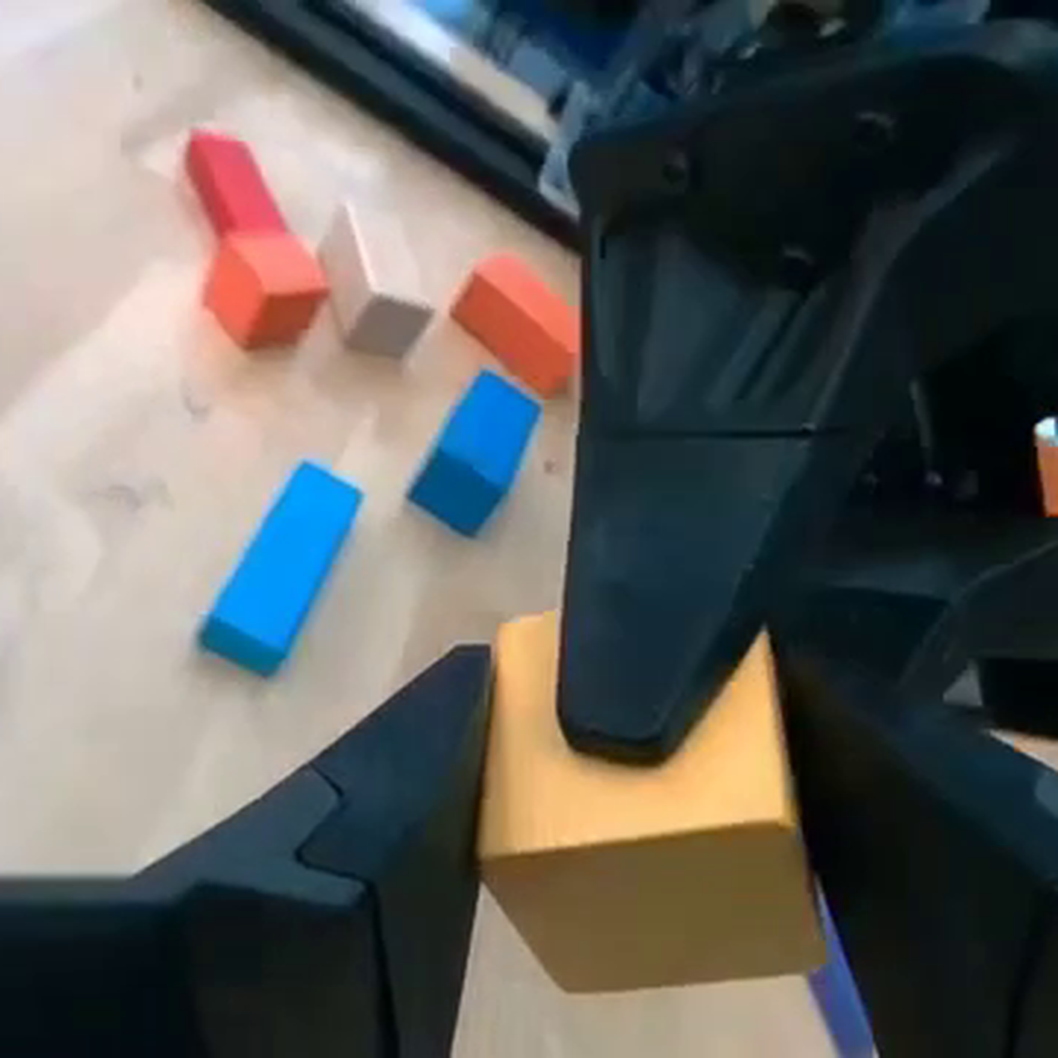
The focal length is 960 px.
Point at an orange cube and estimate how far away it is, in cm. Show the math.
Position in the image: (265, 289)
Edges: (221, 243), (306, 328)
Span in the image = sqrt((306 - 221)^2 + (328 - 243)^2) = 120 px
True span: about 4.3 cm
Depth = focal length * true span / span in the image = 960 * 4.3 / 120 = 34.4 cm
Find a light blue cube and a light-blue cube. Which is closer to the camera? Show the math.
Light blue cube: at (265, 601), depth: about 28.2 cm
Light-blue cube: at (468, 471), depth: about 35.0 cm
Depths: 28.2 < 35.0
Closer to the camera: light blue cube
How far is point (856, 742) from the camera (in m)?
0.086
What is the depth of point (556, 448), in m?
0.436
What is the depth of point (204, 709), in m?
0.267
